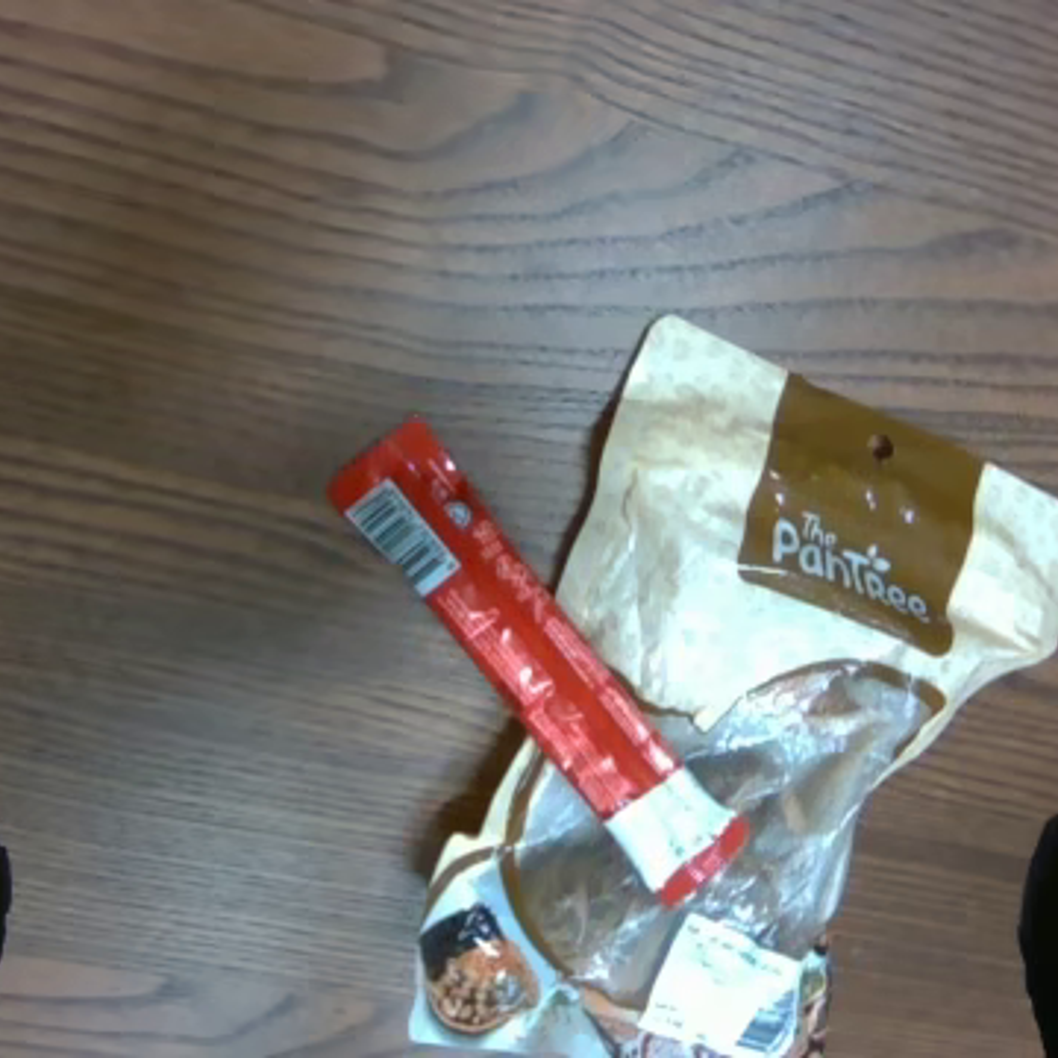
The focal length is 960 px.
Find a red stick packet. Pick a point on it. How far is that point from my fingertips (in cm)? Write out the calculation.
Where the fingertips would meet: pixel (492, 869), depth ≈ 9.5 cm
Red stick packet: pixel (401, 495), depth ≈ 26.4 cm
Forward = object depth - fingertip depth = 26.4 - 9.5 = 16.9 cm
Right of the fingertips ≈ -2.7 cm
Down from the fingertips ≈ -4.4 cm
Straight-line distance = √(forward² + right² + down²) = √(16.9² + (-2.7)² + (-4.4)²) = 17.7 cm
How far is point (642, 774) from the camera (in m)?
0.27
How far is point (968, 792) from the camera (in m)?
0.32
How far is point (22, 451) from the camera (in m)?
0.26
